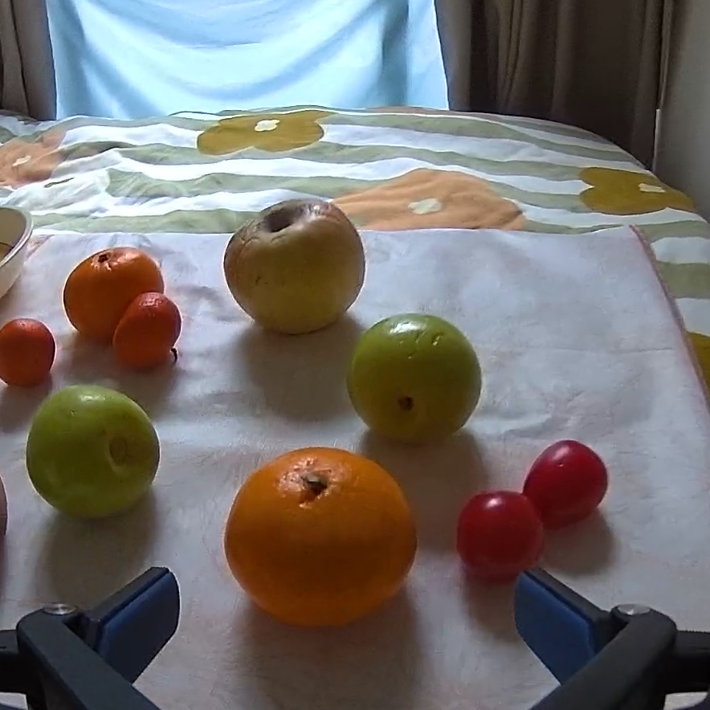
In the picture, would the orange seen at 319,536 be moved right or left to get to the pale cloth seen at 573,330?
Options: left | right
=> right
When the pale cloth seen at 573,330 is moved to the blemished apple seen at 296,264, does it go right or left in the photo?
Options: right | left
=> left
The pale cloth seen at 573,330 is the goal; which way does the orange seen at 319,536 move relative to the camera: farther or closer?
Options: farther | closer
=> farther
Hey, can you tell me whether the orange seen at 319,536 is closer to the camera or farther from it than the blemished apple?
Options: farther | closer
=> closer
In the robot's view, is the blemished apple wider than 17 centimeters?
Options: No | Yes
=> No
